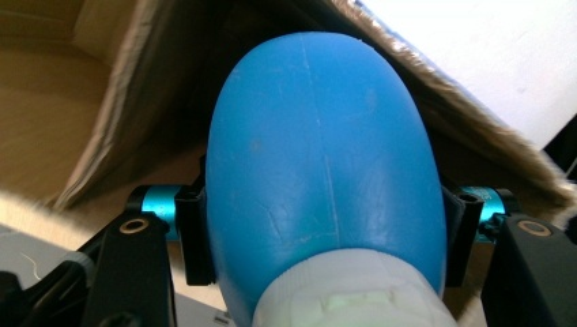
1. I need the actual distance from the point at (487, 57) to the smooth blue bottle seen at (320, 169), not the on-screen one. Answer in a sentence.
The estimated distance from the smooth blue bottle seen at (320, 169) to the point at (487, 57) is 249mm.
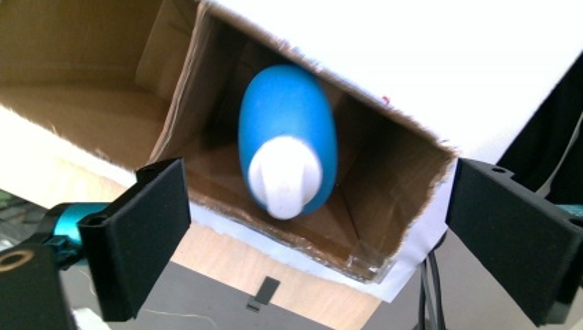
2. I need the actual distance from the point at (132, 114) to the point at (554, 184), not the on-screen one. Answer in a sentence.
The estimated distance from the point at (554, 184) to the point at (132, 114) is 522mm.
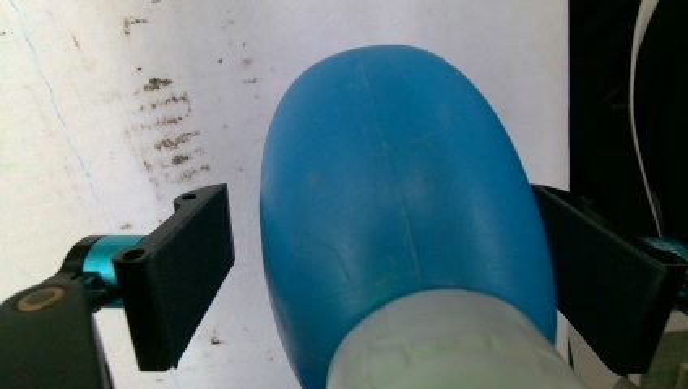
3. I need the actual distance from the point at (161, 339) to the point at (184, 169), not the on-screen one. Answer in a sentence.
The estimated distance from the point at (184, 169) to the point at (161, 339) is 166mm.
